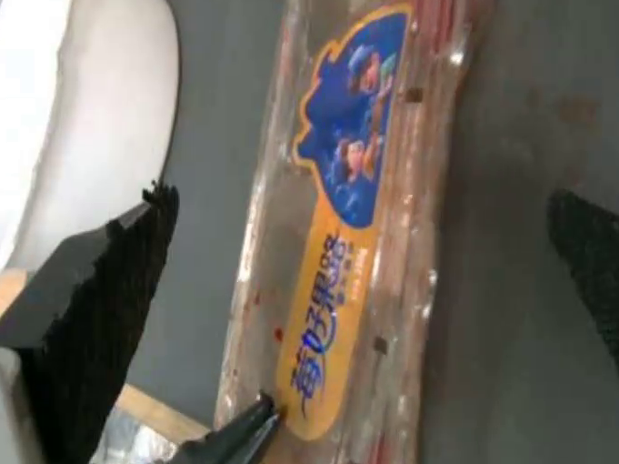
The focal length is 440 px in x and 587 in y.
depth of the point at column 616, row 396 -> Approx. 14 cm
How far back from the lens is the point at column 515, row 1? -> Approx. 18 cm
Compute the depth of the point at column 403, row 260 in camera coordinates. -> Approx. 15 cm
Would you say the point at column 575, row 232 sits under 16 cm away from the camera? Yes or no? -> Yes
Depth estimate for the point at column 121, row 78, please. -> Approx. 30 cm
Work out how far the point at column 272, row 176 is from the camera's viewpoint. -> Approx. 20 cm
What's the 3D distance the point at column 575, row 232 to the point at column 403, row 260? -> Approx. 6 cm
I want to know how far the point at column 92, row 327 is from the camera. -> Approx. 9 cm
